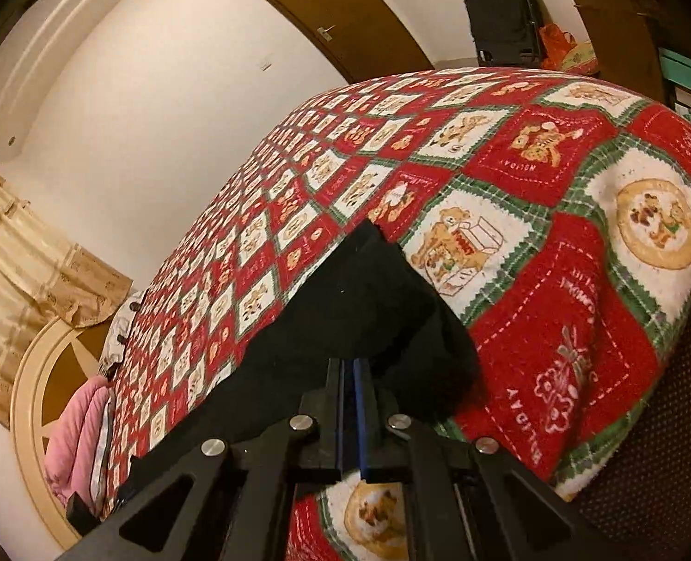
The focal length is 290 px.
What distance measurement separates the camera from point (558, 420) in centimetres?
6.6

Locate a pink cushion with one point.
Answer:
(78, 435)

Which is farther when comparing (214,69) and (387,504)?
(214,69)

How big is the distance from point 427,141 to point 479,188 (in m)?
0.134

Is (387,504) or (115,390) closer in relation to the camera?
(387,504)

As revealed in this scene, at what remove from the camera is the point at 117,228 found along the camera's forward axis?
1.924 meters

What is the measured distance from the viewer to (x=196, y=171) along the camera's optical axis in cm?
203.9

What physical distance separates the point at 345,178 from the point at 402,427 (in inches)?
14.84

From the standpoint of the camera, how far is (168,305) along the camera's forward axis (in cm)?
77.6

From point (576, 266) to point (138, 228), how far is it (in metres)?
2.782

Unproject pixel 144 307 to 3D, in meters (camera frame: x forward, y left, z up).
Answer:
(1.209, 1.047, -0.130)

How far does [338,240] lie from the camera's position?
0.282m

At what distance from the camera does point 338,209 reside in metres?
0.338

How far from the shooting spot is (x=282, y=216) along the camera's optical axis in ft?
1.663

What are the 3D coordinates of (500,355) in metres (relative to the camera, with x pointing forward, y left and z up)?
(0.097, -0.061, -0.029)

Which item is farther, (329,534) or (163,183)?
(163,183)

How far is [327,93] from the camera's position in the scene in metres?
1.006

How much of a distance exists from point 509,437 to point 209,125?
100.69 inches
